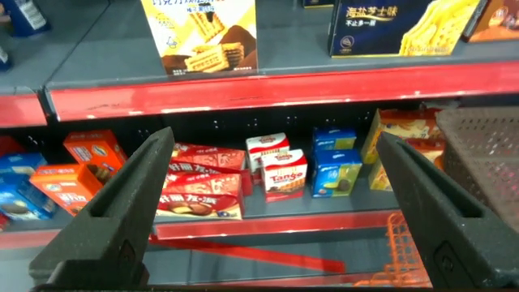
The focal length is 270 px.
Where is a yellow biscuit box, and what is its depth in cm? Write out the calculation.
Position in the image: (203, 28)
Endpoints: (153, 37), (255, 37)
Span in pixels = 255 − 153 = 102 px
Actual span ≈ 11.1 cm
Depth = focal length × actual span / span in pixels = 270 × 11.1 / 102 = 29.4 cm
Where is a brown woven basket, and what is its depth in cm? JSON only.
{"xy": [480, 129], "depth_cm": 38.9}
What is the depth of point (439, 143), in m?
0.560
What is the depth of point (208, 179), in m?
0.571
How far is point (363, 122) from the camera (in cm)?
77.3
